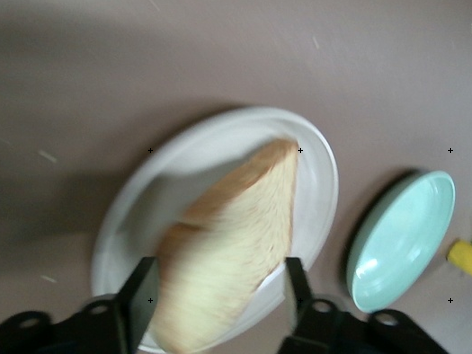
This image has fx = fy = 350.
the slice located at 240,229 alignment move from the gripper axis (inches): 0.3 to the right, 0.1 up
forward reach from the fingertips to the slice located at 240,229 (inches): 2.3
